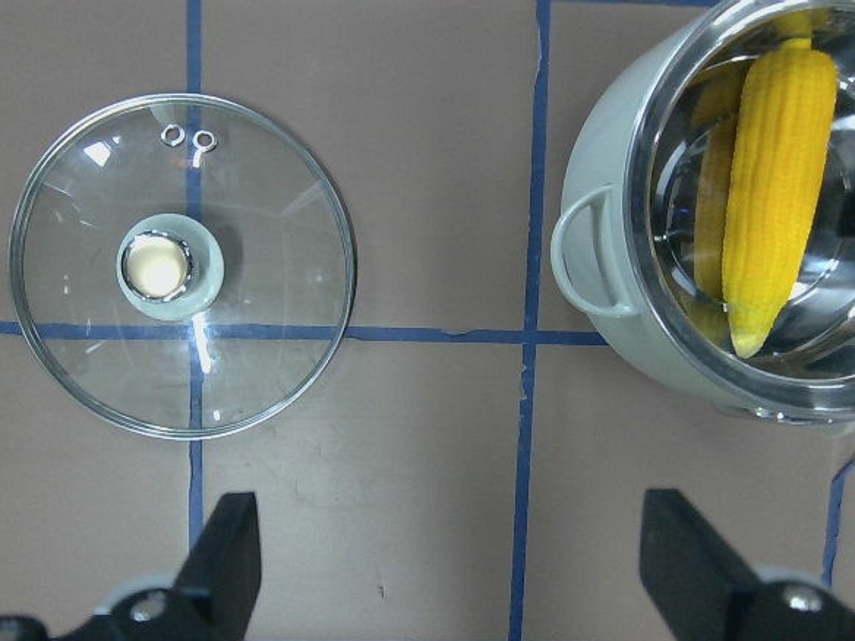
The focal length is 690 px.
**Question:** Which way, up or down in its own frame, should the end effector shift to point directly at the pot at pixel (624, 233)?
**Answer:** Up.

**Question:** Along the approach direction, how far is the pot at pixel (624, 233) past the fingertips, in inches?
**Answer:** 8.5 inches.

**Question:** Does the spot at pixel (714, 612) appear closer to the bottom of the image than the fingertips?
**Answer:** Yes.

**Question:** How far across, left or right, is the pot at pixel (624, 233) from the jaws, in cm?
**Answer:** Right: 10.0 centimetres.

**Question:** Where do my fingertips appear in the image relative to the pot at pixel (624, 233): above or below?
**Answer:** Below.

